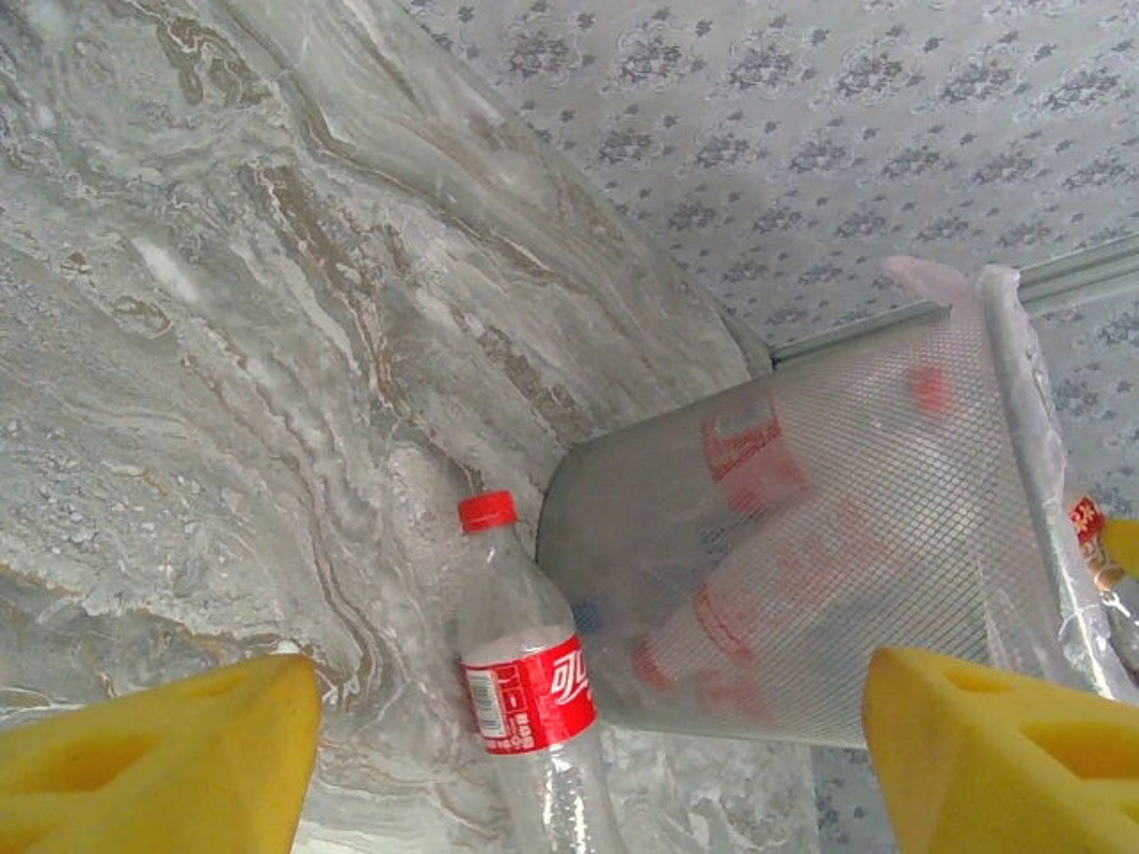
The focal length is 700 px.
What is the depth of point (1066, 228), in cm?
70.8
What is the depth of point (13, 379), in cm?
24.9
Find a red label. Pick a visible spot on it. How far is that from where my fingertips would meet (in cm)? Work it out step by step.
Where the fingertips would meet: pixel (588, 690), depth ≈ 9.3 cm
Red label: pixel (536, 698), depth ≈ 34.2 cm
Forward = object depth - fingertip depth = 34.2 - 9.3 = 24.9 cm
Right of the fingertips ≈ -2.2 cm
Down from the fingertips ≈ 9.8 cm
Straight-line distance = √(forward² + right² + down²) = √(24.9² + (-2.2)² + 9.8²) = 26.8 cm
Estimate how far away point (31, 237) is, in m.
0.263
